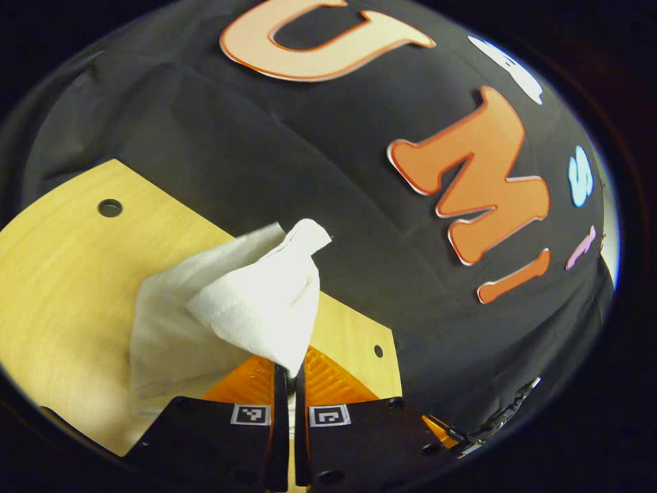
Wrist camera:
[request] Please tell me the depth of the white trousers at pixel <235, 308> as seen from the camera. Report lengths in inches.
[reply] 5.2 inches.
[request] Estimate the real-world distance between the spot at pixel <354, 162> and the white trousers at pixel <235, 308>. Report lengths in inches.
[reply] 13.0 inches.
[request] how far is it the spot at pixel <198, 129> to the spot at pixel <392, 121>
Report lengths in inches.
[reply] 13.9 inches.
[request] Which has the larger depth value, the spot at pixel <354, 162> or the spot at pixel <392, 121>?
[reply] The spot at pixel <354, 162>.
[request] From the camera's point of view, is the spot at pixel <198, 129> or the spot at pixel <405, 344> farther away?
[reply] The spot at pixel <405, 344>.
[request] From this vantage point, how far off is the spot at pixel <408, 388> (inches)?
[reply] 32.1 inches.
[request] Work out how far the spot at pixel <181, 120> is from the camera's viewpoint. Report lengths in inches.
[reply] 11.4 inches.
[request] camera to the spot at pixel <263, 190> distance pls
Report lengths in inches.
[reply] 16.2 inches.
